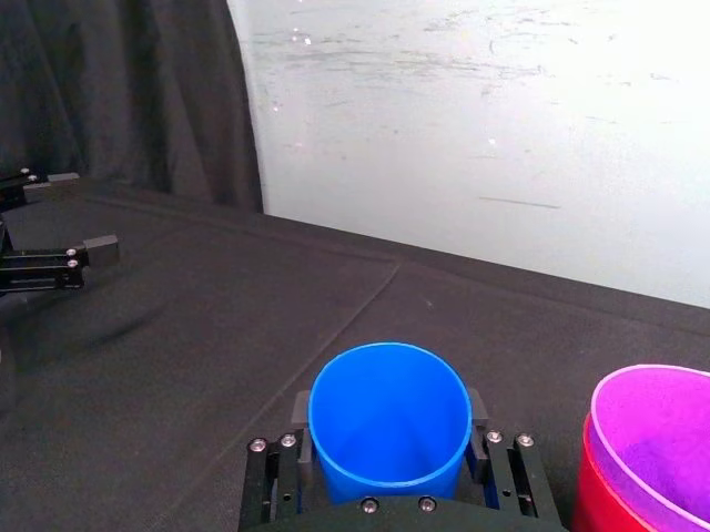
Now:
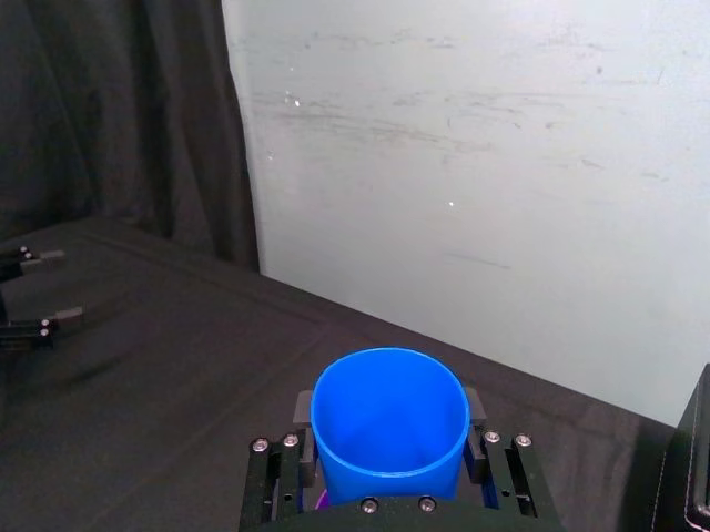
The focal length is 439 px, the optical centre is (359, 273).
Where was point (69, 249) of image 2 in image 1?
[60, 210]
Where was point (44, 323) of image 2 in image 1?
[71, 252]
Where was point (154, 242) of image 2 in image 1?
[160, 198]
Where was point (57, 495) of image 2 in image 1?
[118, 475]
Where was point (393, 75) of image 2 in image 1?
out of view
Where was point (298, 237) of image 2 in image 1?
[311, 197]
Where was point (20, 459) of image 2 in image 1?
[56, 435]
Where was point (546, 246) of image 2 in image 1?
[603, 178]
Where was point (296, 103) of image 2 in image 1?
[307, 41]
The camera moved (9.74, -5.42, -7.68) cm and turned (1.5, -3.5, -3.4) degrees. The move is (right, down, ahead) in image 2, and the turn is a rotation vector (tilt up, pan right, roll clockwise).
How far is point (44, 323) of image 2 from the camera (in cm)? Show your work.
Match in image 1: (71, 252)
Lens distortion: small
Without the rotation = (71, 252) rotated by (-1.5, 3.5, 3.4) degrees = (110, 248)
Parallax in y = 248 − 323 = -75 px
Pixels from centre = 248 − 273 = -25 px
Depth = (focal length × move down − pixels from centre × move ahead) ÷ parallax = (439 × (-5.42) − (-25) × (-7.68)) ÷ (-75) = (-2379.38 − 192) ÷ (-75) = -2571.38 ÷ (-75) = 34.3 cm
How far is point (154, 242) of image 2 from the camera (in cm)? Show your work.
Match in image 1: (160, 198)
Lens distortion: small
Without the rotation = (160, 198) rotated by (-1.5, 3.5, 3.4) degrees = (197, 201)
Parallax in x = 197 − 154 = 43 px
Pixels from centre = 197 − 359 = -162 px
Depth = (focal length × move right − pixels from centre × move ahead) ÷ parallax = (439 × 9.74 − (-162) × (-7.68)) ÷ 43 = (4275.86 − 1244.16) ÷ 43 = 3031.7 ÷ 43 = 70.5 cm
